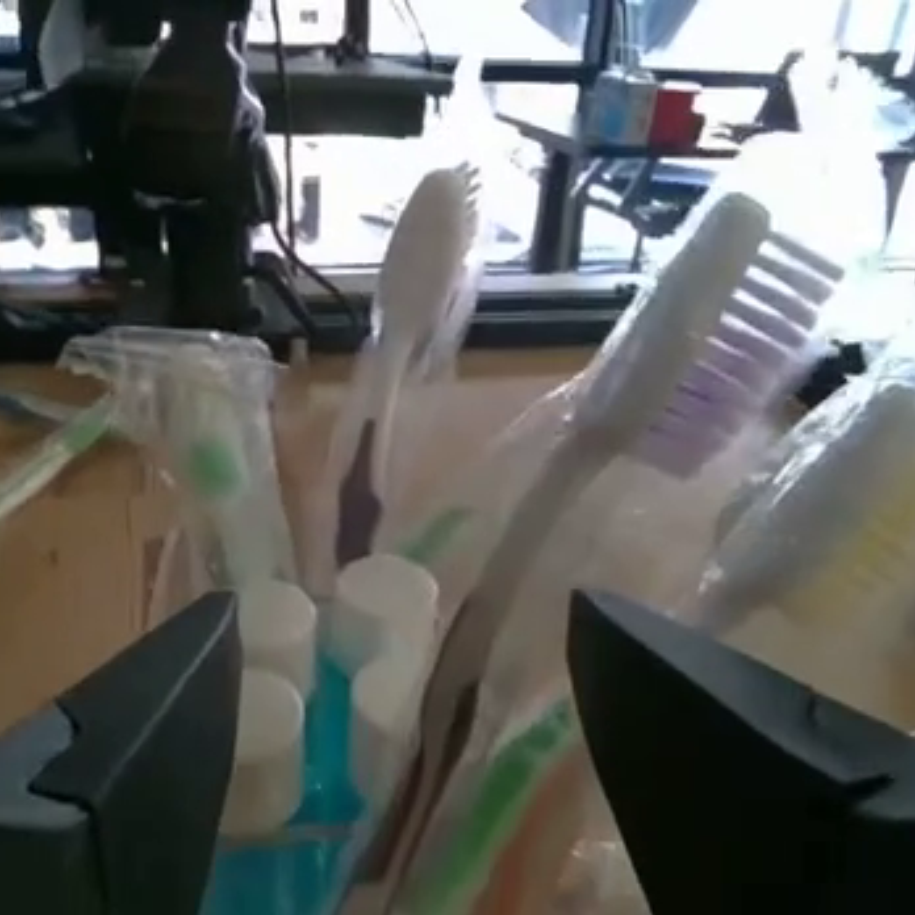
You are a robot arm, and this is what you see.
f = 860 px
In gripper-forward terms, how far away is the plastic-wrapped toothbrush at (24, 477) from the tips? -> 28.3 cm
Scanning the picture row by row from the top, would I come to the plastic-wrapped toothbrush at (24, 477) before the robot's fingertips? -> yes
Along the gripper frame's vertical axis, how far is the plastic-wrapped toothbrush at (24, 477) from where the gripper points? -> 8.9 cm down
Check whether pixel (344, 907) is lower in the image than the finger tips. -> yes
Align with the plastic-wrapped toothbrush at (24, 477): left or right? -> left
